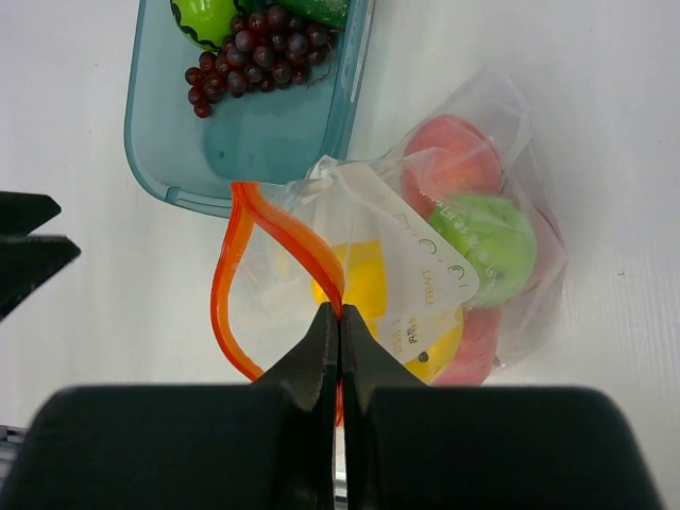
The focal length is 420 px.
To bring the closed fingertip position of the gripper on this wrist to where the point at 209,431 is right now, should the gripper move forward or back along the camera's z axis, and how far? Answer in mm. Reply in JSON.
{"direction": "back", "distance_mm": 117}

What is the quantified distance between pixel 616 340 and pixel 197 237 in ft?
1.45

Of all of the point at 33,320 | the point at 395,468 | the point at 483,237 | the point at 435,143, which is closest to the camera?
the point at 395,468

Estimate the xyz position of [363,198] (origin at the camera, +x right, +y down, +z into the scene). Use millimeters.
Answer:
(9, -29, 200)

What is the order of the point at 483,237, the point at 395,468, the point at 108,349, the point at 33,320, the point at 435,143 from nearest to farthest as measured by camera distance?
the point at 395,468 → the point at 483,237 → the point at 435,143 → the point at 108,349 → the point at 33,320

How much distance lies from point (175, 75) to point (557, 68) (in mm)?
387

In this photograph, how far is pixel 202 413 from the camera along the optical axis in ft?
0.11

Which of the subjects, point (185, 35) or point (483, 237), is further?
point (185, 35)

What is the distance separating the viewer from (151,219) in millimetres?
532

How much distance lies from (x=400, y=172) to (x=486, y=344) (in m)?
0.13

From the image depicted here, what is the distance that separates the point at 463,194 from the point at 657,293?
0.607 ft

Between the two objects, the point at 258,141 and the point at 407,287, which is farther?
the point at 258,141

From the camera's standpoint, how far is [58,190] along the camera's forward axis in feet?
1.99

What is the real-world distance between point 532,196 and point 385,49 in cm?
20.2

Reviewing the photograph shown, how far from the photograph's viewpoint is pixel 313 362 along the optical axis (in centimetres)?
9.0

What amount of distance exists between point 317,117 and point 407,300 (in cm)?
29.9

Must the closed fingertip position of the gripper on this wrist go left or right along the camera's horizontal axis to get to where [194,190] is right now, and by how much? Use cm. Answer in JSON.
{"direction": "left", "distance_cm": 14.8}

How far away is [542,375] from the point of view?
351mm

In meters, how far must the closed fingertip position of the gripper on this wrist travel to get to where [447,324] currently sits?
0.08

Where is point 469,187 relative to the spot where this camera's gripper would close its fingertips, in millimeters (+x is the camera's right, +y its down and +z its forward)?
(87, -69, 134)

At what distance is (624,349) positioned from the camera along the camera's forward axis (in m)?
0.33

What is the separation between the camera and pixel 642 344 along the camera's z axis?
32.3 centimetres

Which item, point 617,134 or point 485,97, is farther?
point 485,97

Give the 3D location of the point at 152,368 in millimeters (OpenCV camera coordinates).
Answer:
(-246, 139, 529)

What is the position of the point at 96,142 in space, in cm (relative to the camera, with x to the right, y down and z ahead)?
(-34.6, -16.3, 57.4)

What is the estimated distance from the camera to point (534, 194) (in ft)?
1.16

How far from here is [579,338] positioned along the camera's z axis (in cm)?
34.0
